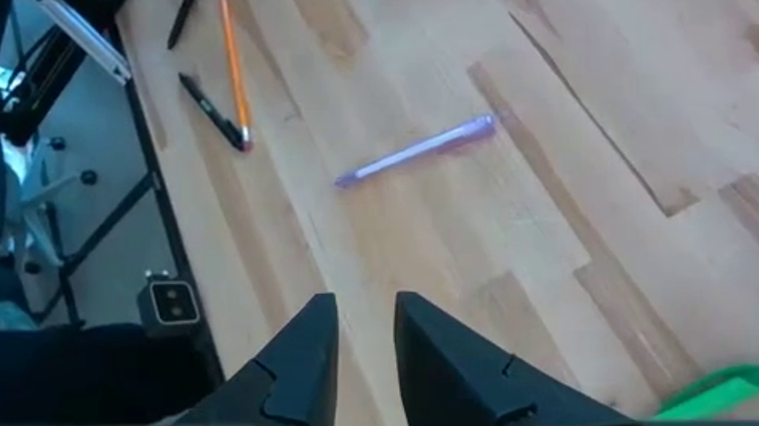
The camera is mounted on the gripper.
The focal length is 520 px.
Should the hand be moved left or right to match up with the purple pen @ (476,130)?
right

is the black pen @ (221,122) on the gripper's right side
No.

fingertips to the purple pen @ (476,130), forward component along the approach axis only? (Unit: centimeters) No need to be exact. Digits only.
25

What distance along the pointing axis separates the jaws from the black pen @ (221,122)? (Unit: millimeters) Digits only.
420

